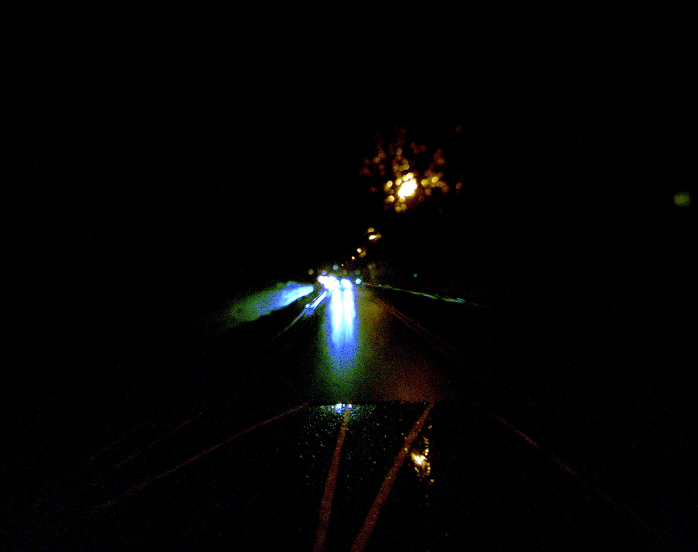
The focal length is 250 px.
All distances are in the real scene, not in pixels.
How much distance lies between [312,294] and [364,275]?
53721 millimetres

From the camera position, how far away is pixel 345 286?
30.8m

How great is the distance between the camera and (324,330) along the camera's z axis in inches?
306

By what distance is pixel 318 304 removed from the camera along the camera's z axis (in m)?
15.7

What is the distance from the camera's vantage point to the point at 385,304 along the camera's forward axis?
13407mm

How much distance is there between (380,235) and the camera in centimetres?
1930

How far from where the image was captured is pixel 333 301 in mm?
16787

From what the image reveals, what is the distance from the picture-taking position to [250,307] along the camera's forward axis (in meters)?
7.96

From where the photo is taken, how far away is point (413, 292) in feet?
67.7

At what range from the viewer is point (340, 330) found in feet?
25.0

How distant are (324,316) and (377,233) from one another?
1133 centimetres

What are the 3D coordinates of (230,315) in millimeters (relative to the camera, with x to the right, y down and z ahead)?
(-3204, 991, 6578)

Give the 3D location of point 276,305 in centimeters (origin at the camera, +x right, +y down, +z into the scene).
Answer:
(-322, 116, 1069)

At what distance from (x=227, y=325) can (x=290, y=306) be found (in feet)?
22.5

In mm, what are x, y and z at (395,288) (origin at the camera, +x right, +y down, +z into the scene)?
(4948, 1079, 26813)

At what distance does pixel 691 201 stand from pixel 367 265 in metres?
62.2

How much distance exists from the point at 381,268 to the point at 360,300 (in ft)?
87.4
